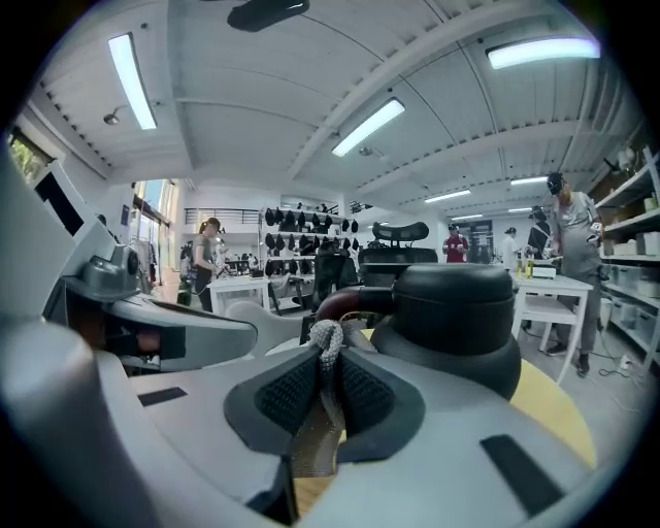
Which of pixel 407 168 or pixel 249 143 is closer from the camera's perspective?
pixel 249 143

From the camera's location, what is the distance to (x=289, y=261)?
2.628 metres

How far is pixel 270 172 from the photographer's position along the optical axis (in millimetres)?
2833

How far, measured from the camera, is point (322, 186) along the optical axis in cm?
344.1

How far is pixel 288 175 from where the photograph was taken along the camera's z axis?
303.2 cm

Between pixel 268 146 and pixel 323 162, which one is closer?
pixel 268 146

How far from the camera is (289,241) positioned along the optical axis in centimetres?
255.2

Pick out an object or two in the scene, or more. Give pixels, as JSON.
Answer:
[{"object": "crumpled grey cloth", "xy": [326, 338]}, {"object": "round black kettle", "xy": [455, 309]}]

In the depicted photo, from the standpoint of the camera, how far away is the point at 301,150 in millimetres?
2333

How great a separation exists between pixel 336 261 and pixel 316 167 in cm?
231.5

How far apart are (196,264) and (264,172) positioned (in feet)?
7.783

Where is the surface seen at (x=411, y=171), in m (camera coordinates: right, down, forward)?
(1.705, -2.015, 2.740)

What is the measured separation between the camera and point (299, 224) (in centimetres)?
273.6

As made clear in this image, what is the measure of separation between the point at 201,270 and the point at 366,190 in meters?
3.957

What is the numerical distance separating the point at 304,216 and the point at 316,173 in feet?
4.063

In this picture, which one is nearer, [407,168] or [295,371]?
[295,371]

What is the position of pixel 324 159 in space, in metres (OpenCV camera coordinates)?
(-0.119, -2.088, 2.637)

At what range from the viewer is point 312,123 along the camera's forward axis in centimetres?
172.4
